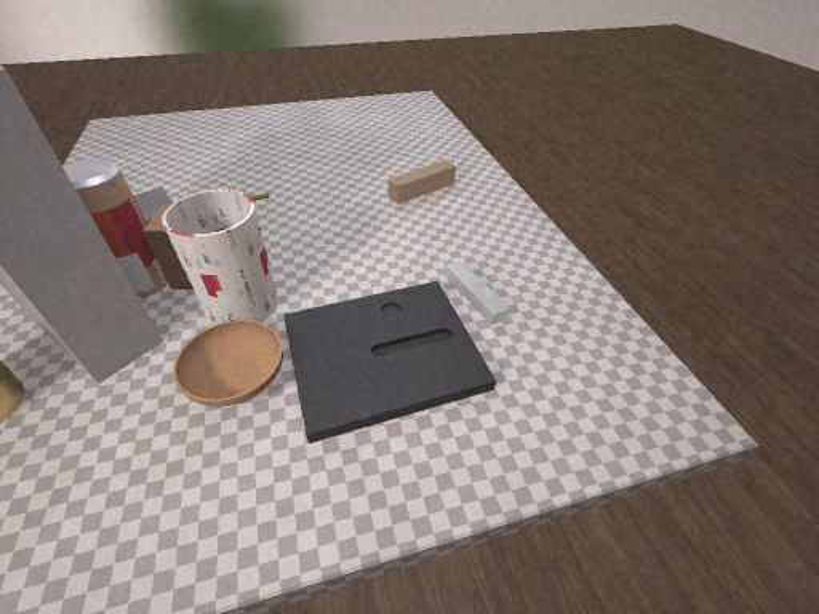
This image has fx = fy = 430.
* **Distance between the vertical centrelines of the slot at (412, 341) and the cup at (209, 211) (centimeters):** 18.9
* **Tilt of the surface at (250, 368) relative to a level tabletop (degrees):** 0
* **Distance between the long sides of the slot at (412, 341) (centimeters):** 1.5
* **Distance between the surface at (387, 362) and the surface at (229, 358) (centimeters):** 14.7
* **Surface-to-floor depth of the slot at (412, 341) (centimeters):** 0.7
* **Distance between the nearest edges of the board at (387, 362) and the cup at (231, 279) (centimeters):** 2.1
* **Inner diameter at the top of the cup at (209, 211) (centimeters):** 7.0
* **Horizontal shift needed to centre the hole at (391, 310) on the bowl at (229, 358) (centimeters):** 15.4
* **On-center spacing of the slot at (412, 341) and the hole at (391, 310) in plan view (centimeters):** 4.6
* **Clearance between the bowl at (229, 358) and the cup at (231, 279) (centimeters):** 1.3
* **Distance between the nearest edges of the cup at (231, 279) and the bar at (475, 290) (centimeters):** 18.4
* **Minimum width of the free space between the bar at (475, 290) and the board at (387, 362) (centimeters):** 2.0
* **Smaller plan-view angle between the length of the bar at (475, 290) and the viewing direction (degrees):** 30
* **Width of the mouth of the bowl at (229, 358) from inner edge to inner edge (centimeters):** 8.4
